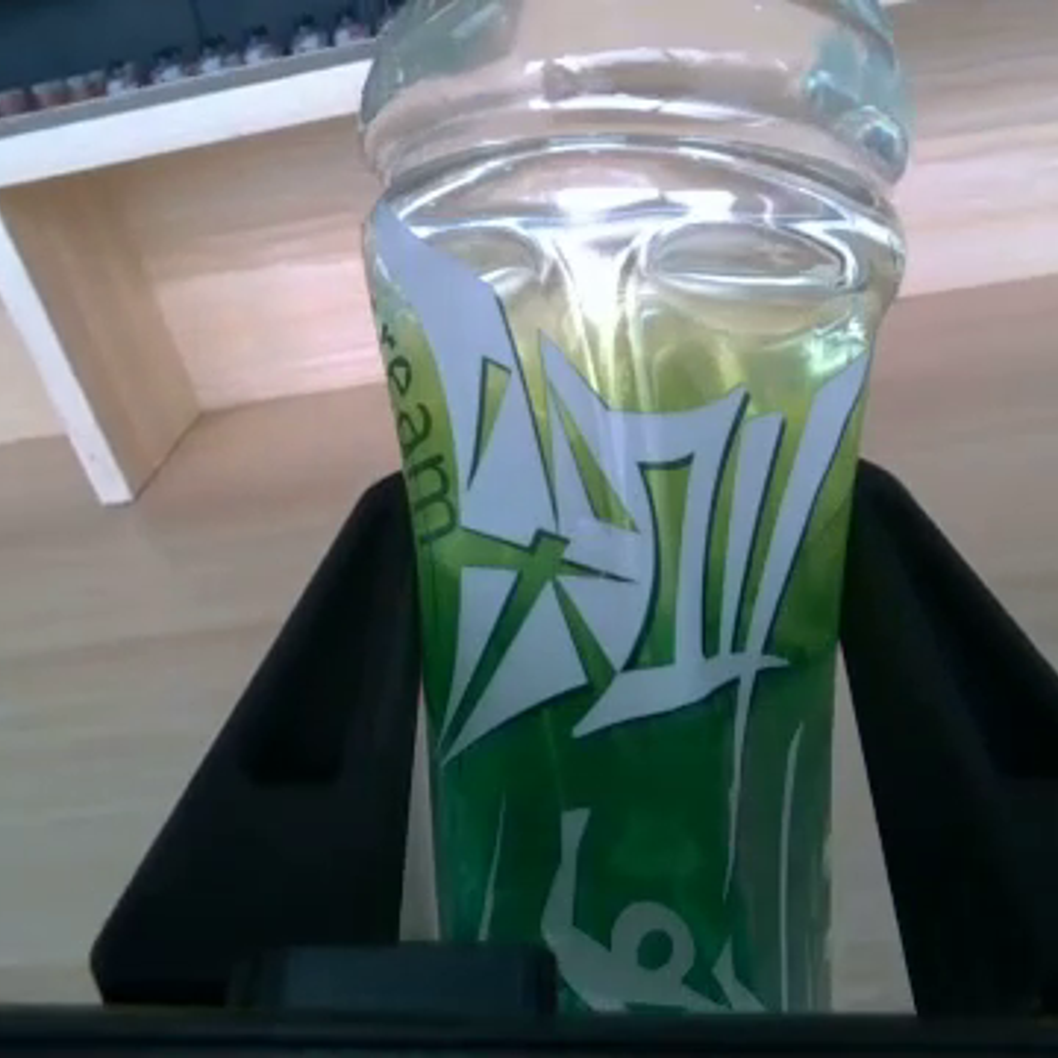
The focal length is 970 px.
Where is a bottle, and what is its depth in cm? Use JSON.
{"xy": [633, 151], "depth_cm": 9.0}
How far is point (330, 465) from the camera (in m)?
0.46
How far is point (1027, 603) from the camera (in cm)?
30.1
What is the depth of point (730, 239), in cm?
9.1
